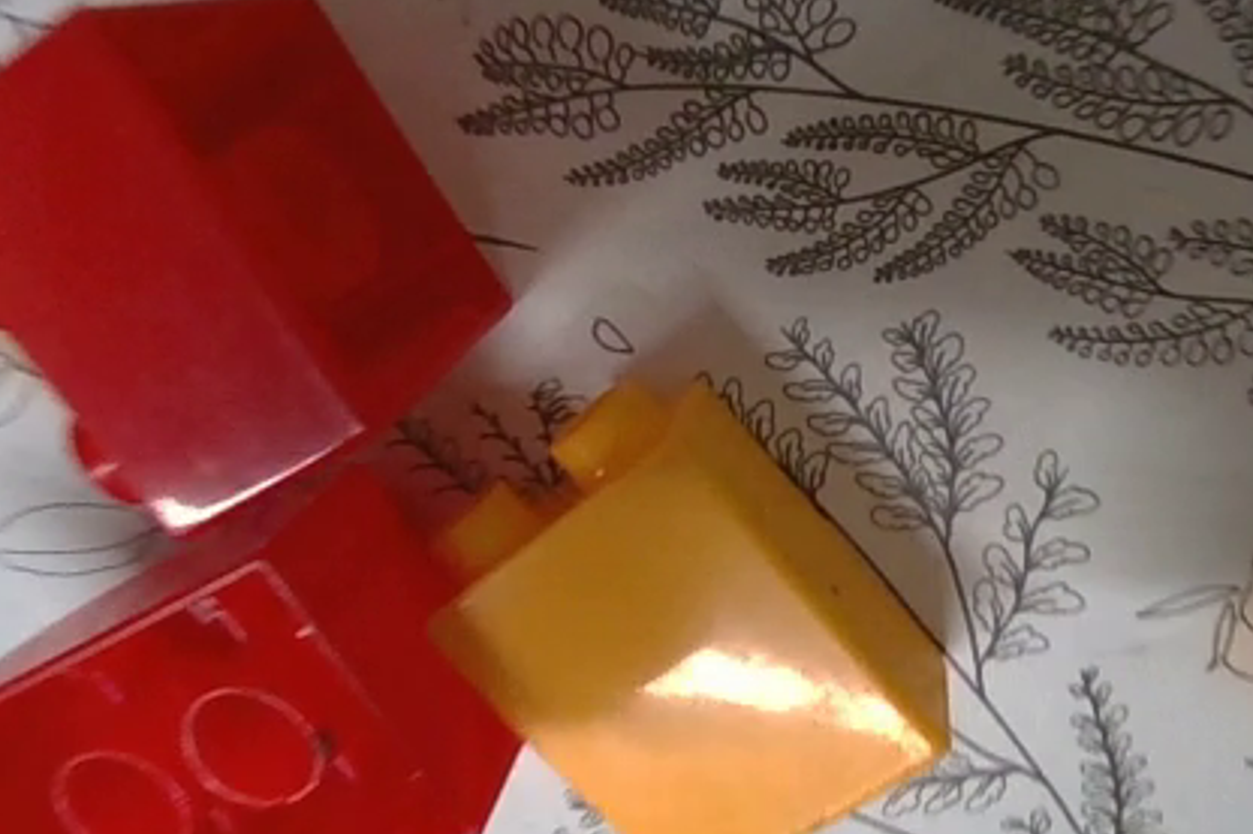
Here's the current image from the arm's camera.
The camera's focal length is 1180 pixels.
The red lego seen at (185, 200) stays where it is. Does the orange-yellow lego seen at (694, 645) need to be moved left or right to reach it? left
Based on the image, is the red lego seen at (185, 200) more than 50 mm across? no
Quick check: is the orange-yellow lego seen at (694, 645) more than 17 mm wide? yes
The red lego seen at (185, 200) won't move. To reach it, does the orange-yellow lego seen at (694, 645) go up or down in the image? up
